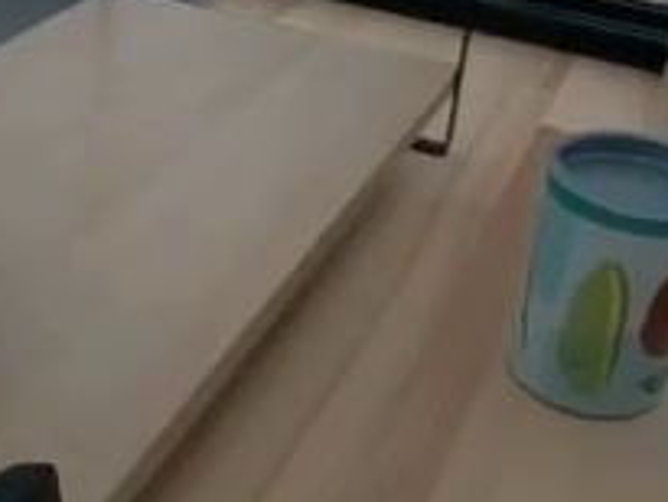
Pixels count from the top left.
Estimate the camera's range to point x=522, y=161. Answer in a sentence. In this image, the depth of point x=522, y=161 is roughly 53.6 centimeters.
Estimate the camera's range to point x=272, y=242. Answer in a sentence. In this image, the depth of point x=272, y=242 is roughly 38.2 centimeters.
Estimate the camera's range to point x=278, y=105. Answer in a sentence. In this image, the depth of point x=278, y=105 is roughly 47.7 centimeters.
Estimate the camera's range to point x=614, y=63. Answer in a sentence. In this image, the depth of point x=614, y=63 is roughly 65.6 centimeters.
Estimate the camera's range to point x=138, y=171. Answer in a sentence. In this image, the depth of point x=138, y=171 is roughly 41.8 centimeters.
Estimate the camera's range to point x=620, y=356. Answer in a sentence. In this image, the depth of point x=620, y=356 is roughly 35.5 centimeters.
